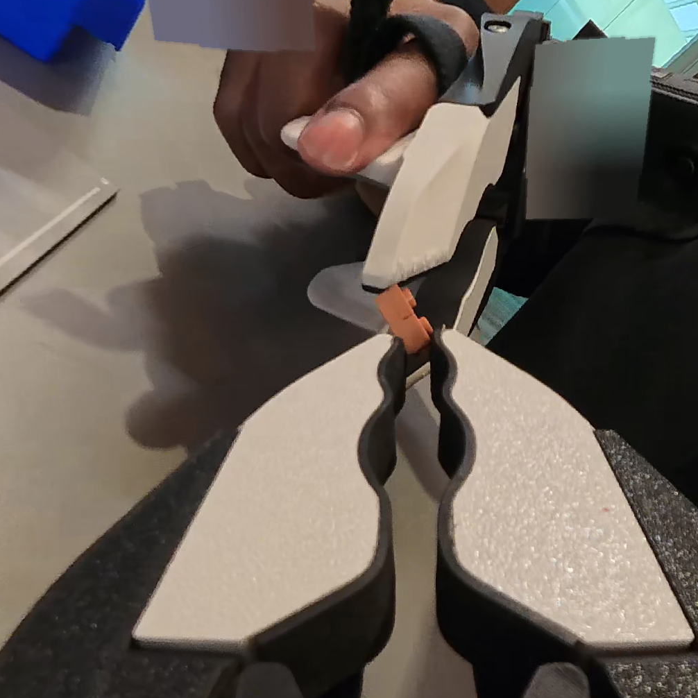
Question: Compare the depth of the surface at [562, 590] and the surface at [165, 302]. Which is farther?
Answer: surface at [165, 302]

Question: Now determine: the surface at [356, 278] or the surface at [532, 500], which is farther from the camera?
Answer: surface at [356, 278]

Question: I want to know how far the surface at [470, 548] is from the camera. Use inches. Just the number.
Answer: 2.8

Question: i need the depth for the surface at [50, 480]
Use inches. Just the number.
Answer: 5.9

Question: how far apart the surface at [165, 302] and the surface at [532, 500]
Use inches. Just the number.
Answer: 7.0

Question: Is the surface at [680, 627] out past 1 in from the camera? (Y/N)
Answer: Y

